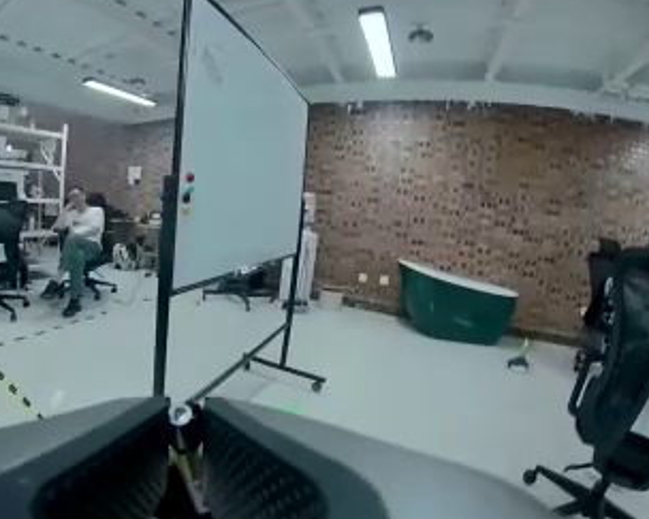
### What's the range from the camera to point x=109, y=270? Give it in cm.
Close to 381.0cm.

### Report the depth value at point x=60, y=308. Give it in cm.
Looks like 226.5cm.

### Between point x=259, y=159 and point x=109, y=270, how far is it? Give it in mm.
About 3770mm, straight-line.

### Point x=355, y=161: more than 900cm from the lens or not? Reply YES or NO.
NO.

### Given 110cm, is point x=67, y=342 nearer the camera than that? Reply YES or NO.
NO.

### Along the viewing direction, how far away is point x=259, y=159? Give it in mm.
1240mm.

